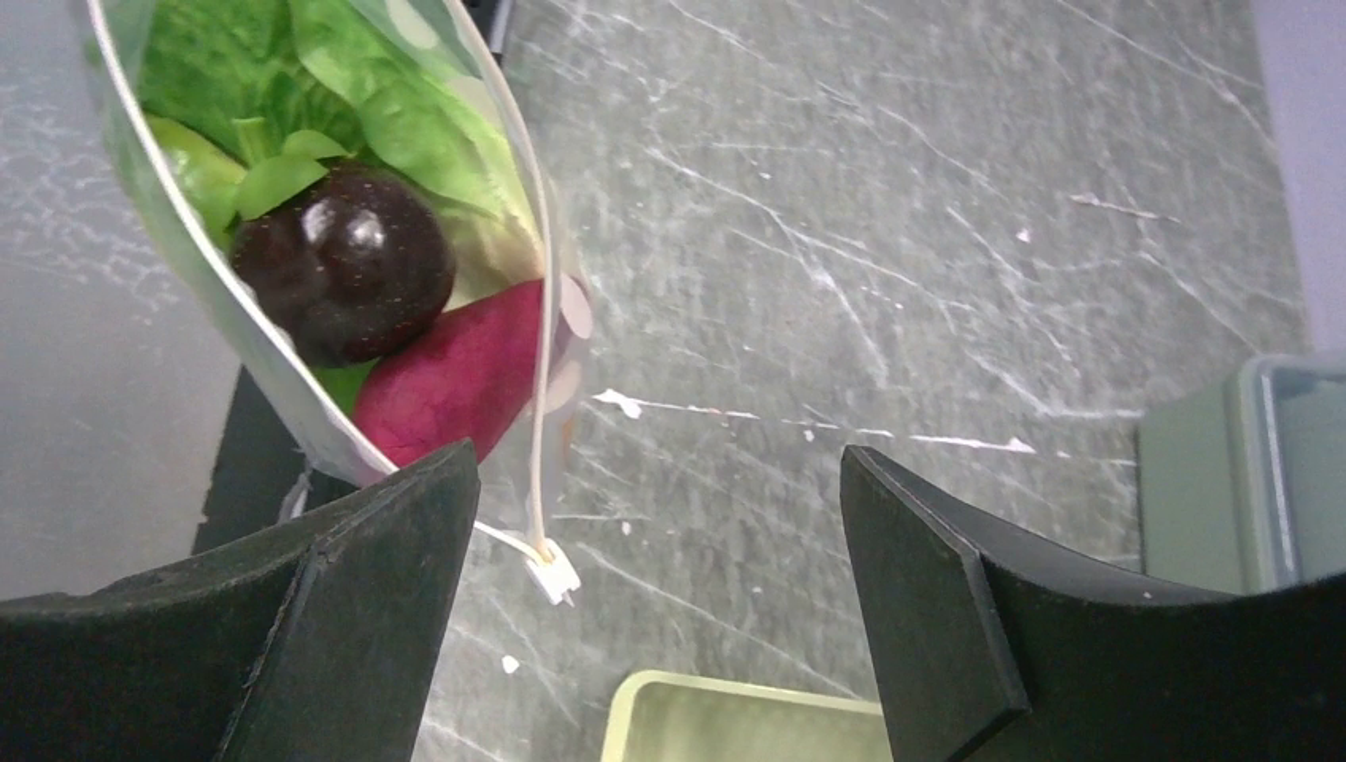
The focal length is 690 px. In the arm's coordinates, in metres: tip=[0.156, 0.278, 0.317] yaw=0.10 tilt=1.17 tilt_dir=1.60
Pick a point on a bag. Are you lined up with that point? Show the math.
Bag: pixel (315, 126)
Spot straight below the gripper: (596, 546)
Offset right in the picture ≈ -0.100 m
Offset up in the picture ≈ 0.106 m
Picture right, in the arm's axes = (cos(yaw), sin(yaw)) = (cos(0.10), sin(0.10)) = (0.995, 0.100)
Picture up, in the arm's axes = (-sin(yaw), cos(yaw)) = (-0.100, 0.995)
Move = offset right * picture right + offset up * picture up = -0.100 * (0.995, 0.100) + 0.106 * (-0.100, 0.995) = (-0.110, 0.095) m
New position = tip + move = (0.156, 0.278) + (-0.110, 0.095) = (0.046, 0.373) m
Length of the move = sqrt((-0.110)^2 + 0.095^2) = 0.145 m
Lined up (within 0.02 m)? 0.145 >= 0.02, so no
